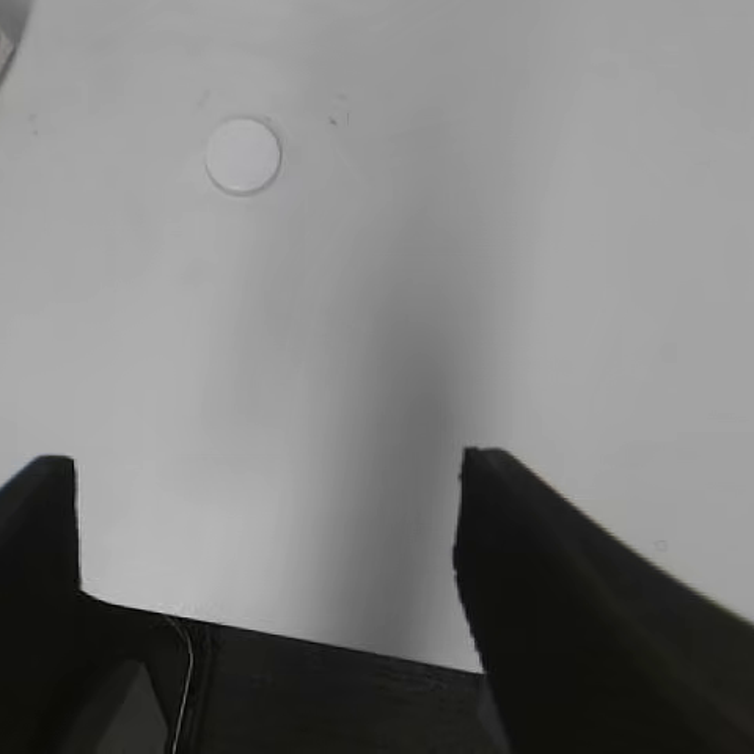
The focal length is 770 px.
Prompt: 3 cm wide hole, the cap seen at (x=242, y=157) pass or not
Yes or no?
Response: No.

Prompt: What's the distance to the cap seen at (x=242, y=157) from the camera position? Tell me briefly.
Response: Depth: 40.3 cm.

